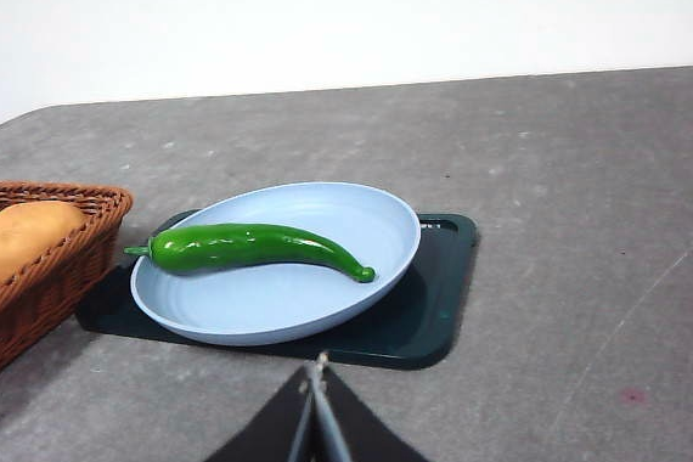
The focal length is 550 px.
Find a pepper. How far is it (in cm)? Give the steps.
Location: (215, 246)
Edge pixels: (149, 243), (352, 255)
Apparent size = √((352 - 149)² + (255 - 243)²) = 203 px
True size ≈ 14.2 cm
Distance = focal length × true size / apparent size = 550 × 14.2 / 203 = 38.5 cm
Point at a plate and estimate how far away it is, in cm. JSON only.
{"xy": [272, 303], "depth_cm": 36.2}
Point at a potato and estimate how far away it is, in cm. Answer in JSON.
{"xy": [13, 236], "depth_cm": 37.1}
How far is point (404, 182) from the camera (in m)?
0.491
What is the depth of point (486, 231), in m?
0.403
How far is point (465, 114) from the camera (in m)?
0.602
